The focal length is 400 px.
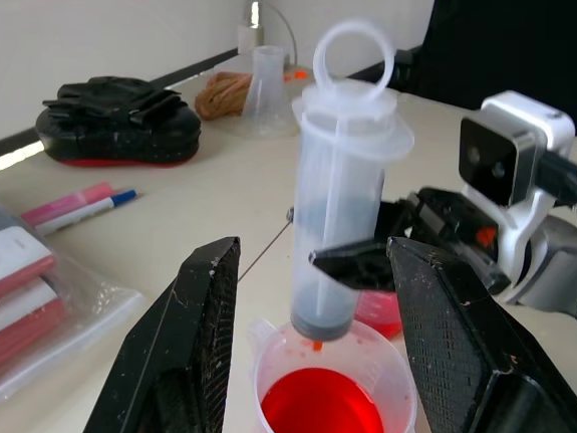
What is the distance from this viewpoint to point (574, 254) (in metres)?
0.219

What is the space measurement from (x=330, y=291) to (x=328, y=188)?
0.206 ft

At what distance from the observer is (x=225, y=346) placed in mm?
79

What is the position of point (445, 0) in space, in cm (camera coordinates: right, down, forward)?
(30.7, -42.6, 78.3)

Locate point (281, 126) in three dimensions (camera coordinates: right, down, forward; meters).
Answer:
(-0.013, -0.148, 0.651)

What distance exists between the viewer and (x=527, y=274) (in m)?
0.230

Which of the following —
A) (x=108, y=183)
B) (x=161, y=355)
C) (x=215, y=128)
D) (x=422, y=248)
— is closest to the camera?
(x=161, y=355)

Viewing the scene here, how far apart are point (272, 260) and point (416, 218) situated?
23.6 cm

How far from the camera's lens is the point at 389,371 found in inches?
9.98

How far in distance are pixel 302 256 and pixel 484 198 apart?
0.103 metres

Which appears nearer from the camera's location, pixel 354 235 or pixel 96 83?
pixel 354 235

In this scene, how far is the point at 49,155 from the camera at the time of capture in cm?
54.8

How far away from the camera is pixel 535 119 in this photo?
184mm

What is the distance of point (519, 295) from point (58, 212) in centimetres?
46.1

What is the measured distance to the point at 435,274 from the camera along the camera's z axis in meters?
0.078

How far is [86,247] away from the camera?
0.422 meters

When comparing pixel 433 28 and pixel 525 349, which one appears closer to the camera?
pixel 525 349

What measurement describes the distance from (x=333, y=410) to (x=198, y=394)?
24.1cm

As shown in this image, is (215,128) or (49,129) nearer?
(49,129)

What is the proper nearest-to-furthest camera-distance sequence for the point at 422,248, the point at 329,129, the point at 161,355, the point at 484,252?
the point at 161,355, the point at 422,248, the point at 329,129, the point at 484,252

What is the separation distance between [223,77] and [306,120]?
585 millimetres

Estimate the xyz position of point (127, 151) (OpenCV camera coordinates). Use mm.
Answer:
(-219, -89, 528)

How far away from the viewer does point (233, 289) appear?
0.092 metres
